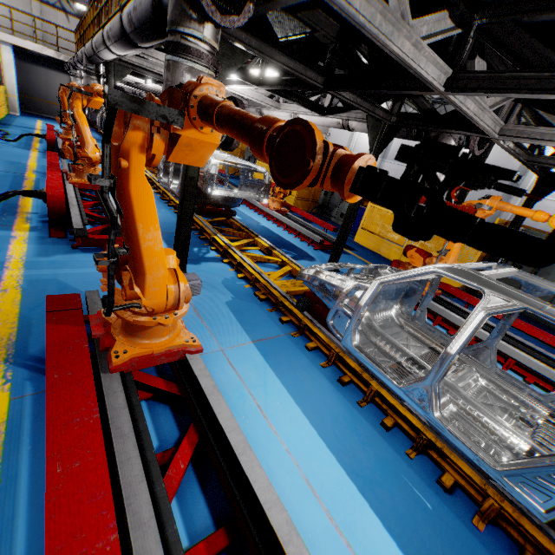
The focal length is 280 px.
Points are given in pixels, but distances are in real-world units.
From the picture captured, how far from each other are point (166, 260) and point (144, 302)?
0.35 meters

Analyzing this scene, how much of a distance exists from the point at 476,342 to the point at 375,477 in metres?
4.03

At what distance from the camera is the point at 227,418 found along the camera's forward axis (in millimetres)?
2203

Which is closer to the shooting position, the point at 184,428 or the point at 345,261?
the point at 184,428

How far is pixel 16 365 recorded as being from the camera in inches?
101

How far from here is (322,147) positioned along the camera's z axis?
3.04ft

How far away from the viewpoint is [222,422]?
216 cm

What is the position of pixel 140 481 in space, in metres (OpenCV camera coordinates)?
(-0.83, 1.24, 1.68)

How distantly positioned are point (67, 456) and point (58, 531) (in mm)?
346

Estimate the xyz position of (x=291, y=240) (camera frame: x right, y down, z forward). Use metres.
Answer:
(0.44, -1.13, 8.53)

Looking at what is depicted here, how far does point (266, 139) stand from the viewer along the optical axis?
3.79 feet

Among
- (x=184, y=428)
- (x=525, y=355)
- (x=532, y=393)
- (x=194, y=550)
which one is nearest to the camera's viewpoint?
(x=194, y=550)

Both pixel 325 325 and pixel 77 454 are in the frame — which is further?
pixel 325 325

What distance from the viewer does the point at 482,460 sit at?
2238 millimetres

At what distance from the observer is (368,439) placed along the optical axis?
9.30ft

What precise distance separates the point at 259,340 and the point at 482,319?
2509 mm

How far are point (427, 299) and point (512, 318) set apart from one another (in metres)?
1.04

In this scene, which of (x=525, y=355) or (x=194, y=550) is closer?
(x=194, y=550)

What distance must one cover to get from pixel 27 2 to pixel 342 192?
125 ft

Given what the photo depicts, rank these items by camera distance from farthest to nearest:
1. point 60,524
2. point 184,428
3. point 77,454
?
point 184,428 → point 77,454 → point 60,524

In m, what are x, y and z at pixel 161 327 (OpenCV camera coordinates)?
(-1.07, 0.46, 2.56)

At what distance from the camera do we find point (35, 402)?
230 centimetres

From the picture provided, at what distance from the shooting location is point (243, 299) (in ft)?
15.3
